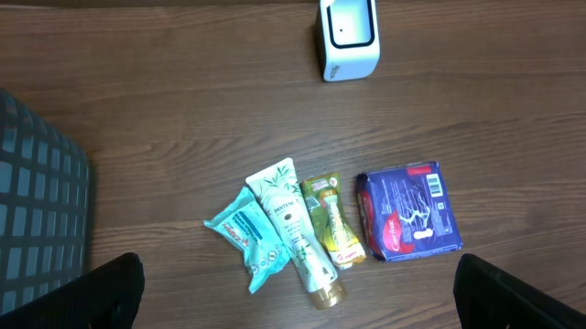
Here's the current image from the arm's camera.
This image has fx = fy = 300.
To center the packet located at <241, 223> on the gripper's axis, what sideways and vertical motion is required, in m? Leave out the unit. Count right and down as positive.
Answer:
[-0.074, 0.185]
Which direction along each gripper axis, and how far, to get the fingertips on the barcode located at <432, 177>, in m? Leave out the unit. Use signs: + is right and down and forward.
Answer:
[0.202, 0.134, 0.310]
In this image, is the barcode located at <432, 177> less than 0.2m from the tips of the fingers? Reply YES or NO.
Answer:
NO
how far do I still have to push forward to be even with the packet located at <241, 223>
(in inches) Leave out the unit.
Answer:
10.6
